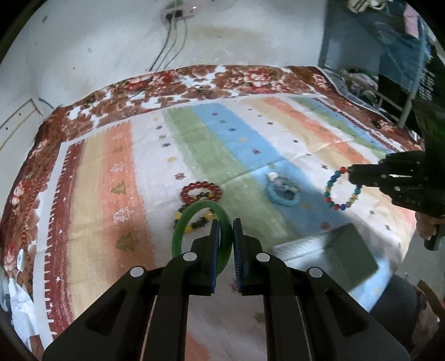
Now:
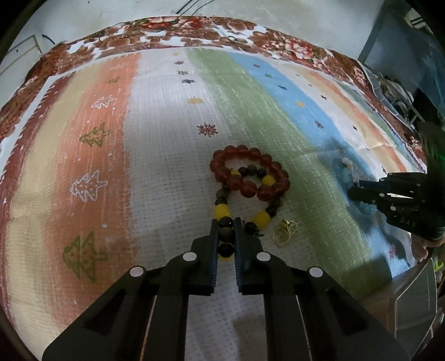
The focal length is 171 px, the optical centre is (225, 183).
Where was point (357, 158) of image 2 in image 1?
[288, 166]
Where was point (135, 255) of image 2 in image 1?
[151, 238]
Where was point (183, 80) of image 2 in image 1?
[163, 144]
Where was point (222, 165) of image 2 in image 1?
[187, 194]
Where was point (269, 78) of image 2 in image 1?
[223, 123]
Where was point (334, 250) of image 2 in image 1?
[256, 228]
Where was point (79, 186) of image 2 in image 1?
[119, 215]
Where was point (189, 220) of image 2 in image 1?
[174, 221]
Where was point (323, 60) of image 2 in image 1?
[281, 80]
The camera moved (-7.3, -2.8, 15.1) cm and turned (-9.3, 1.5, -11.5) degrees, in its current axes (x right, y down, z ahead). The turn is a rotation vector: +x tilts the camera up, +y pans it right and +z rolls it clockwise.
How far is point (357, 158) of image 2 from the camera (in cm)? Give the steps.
Same point in image 1: (288, 166)
Lens distortion: too large to triangulate
Estimated depth: about 22.7 cm
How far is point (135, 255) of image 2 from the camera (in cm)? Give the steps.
Same point in image 1: (151, 238)
Lens distortion: too large to triangulate
Estimated depth: about 10.0 cm
